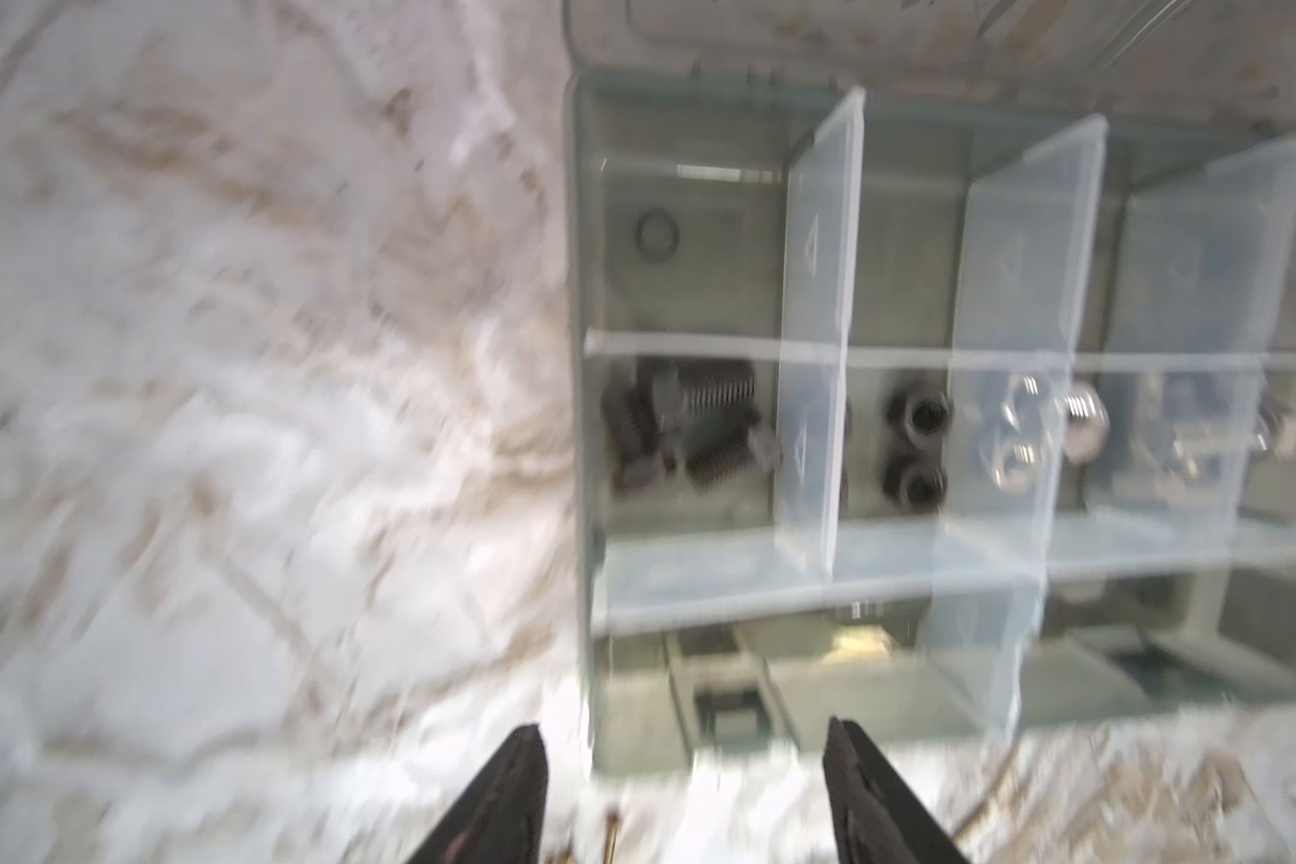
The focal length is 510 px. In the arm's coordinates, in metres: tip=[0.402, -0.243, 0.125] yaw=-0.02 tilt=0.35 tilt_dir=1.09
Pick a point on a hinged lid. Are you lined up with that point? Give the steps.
Hinged lid: pixel (1287, 56)
Going straight down, the gripper lands at: (654, 624)
Offset right in the picture: about 0.268 m
Offset up in the picture: about 0.189 m
Picture right, in the arm's axes = (cos(yaw), sin(yaw)) = (cos(-0.02), sin(-0.02)) = (1.000, -0.020)
Picture up, in the arm's axes = (-sin(yaw), cos(yaw)) = (0.020, 1.000)
Move = offset right * picture right + offset up * picture up = 0.268 * (1.000, -0.020) + 0.189 * (0.020, 1.000) = (0.272, 0.184) m
Goal = tip + move = (0.402, -0.243) + (0.272, 0.184) = (0.674, -0.059) m
Distance to move = sqrt(0.272^2 + 0.184^2) = 0.328 m
Lined up (within 0.02 m)? 0.328 >= 0.02, so no
